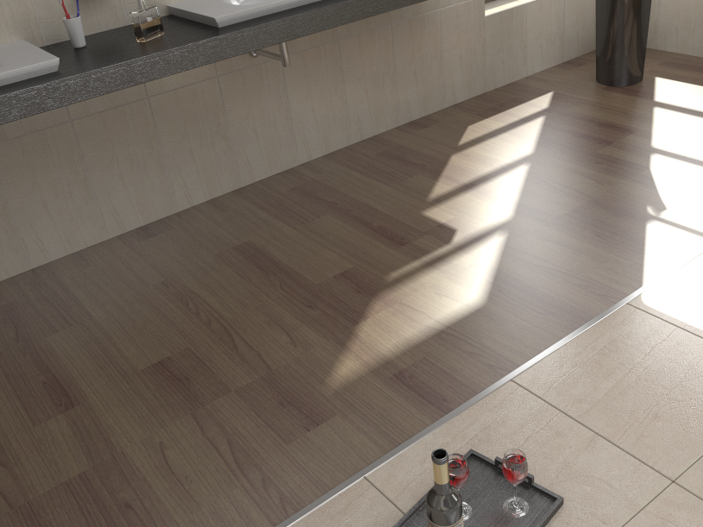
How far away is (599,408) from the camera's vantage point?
1926 millimetres

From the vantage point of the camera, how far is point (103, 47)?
2552 millimetres

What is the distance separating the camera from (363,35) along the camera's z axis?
11.3 feet

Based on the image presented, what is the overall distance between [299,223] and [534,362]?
1216 mm

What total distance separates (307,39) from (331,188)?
66 cm

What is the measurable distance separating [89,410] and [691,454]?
158 cm

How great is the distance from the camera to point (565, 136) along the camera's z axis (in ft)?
11.2

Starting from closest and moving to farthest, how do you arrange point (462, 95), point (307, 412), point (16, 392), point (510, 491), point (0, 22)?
point (510, 491) → point (307, 412) → point (16, 392) → point (0, 22) → point (462, 95)

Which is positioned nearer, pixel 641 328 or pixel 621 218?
pixel 641 328

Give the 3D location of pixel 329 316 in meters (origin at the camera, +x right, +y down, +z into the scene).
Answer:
(-0.07, 0.17, 2.42)

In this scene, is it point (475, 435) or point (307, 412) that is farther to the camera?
point (307, 412)

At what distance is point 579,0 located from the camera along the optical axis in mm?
4219

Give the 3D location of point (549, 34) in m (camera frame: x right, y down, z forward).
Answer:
(1.09, -1.27, 4.17)

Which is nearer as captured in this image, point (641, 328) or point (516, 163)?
point (641, 328)

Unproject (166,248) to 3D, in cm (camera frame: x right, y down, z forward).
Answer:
(-71, -6, 295)

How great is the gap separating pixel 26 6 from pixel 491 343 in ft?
6.25

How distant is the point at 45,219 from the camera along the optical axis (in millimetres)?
2899

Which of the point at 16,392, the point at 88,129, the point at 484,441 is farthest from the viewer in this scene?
the point at 88,129

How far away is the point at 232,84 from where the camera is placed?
3.15 metres

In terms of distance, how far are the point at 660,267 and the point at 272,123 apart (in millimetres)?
1728

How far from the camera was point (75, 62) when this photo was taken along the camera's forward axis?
242 centimetres

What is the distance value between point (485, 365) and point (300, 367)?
1.73 ft

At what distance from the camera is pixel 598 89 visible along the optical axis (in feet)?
12.7
